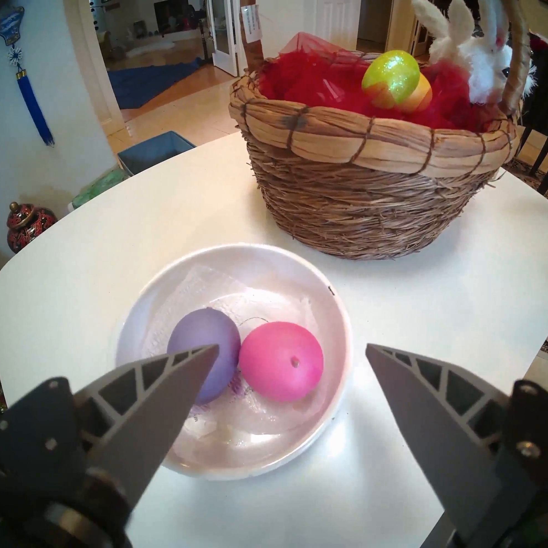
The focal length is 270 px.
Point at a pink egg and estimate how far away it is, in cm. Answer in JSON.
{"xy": [281, 358], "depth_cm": 12.5}
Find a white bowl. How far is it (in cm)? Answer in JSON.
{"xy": [244, 434], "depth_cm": 15.1}
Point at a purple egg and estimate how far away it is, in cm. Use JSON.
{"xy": [207, 326], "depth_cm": 14.4}
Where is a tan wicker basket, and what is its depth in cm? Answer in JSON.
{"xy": [354, 185], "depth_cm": 16.9}
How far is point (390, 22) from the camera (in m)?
3.250
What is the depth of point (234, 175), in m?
0.326
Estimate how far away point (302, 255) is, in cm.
25.0
